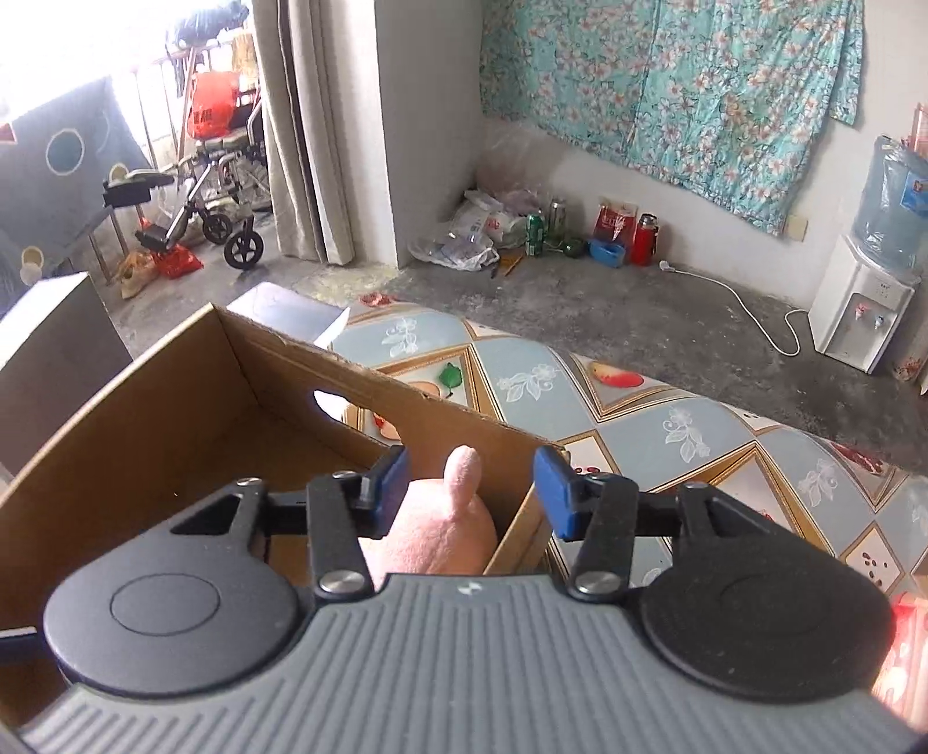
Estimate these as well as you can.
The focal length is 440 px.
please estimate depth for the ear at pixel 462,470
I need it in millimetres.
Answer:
193 mm.
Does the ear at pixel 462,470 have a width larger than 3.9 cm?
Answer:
No.
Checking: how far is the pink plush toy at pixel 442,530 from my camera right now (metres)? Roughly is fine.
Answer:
0.19 m.
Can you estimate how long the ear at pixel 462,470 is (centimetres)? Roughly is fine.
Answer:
3 cm.
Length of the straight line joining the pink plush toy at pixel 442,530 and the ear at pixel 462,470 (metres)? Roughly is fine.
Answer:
0.03 m.
